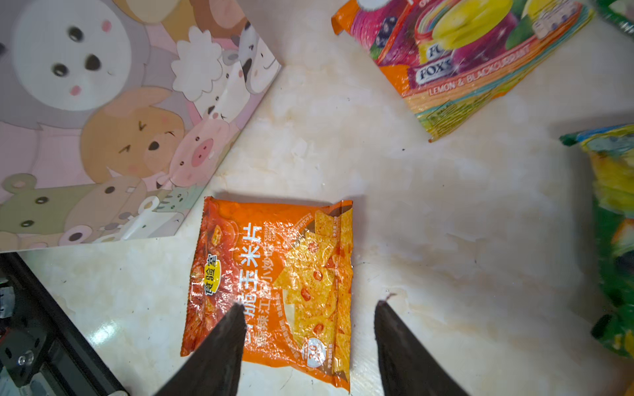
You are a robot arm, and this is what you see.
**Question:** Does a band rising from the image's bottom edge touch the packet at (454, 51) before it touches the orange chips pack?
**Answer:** no

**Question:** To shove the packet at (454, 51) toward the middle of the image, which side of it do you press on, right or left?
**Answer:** right

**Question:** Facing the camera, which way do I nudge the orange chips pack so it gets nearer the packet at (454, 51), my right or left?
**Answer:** left

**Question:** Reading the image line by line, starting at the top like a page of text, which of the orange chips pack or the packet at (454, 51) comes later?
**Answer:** the orange chips pack

